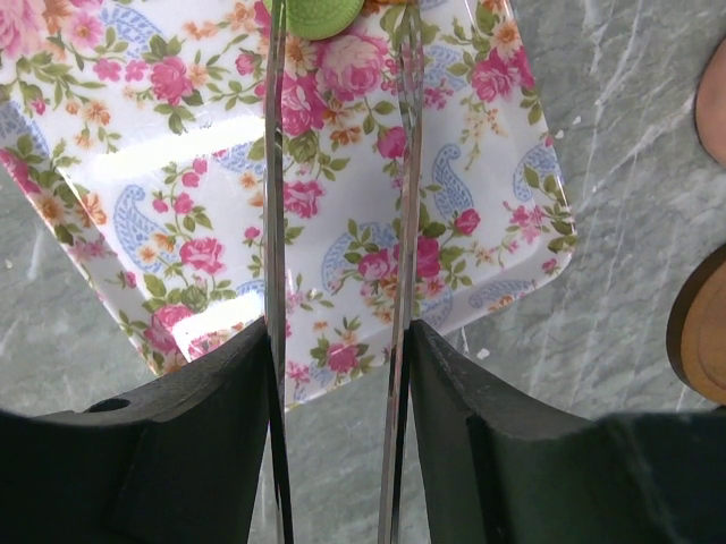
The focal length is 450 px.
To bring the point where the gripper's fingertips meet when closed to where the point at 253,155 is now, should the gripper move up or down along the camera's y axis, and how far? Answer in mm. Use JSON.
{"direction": "up", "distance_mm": 71}

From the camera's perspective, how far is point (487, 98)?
0.677 ft

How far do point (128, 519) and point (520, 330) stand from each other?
22.3 centimetres

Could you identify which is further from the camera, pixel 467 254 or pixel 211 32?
pixel 467 254

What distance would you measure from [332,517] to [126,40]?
0.270 meters

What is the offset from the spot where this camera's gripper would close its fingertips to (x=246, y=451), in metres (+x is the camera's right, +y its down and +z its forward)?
(-0.022, 0.026, -0.041)

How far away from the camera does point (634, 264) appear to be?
246 millimetres

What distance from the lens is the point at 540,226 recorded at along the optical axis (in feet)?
0.750

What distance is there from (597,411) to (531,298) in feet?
0.307

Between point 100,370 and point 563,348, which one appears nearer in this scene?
point 100,370

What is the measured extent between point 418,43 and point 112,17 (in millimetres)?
126

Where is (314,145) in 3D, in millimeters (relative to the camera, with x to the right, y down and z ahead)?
(-21, -58, 201)

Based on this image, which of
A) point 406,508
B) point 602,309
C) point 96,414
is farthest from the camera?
point 406,508

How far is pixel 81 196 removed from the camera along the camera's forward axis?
0.194m

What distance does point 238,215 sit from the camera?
205 mm

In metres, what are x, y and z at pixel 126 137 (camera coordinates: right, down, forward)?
(-0.101, -0.059, 0.189)

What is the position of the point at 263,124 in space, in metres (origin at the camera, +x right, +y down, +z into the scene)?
(-0.043, -0.066, 0.195)

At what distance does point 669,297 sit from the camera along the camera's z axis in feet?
0.839

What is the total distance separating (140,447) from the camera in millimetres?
57

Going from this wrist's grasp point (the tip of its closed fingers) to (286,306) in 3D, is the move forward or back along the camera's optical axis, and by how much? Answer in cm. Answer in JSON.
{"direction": "forward", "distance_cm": 7.3}

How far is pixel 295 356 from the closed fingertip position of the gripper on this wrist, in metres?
0.089

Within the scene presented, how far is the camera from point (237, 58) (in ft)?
0.612

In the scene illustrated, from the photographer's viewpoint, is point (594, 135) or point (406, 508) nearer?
point (594, 135)

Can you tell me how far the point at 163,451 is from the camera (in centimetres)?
6.4

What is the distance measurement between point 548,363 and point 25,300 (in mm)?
274

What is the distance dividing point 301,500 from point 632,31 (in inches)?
11.96

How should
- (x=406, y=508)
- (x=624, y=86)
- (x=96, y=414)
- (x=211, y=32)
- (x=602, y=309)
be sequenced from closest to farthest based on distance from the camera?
(x=96, y=414) → (x=211, y=32) → (x=624, y=86) → (x=602, y=309) → (x=406, y=508)
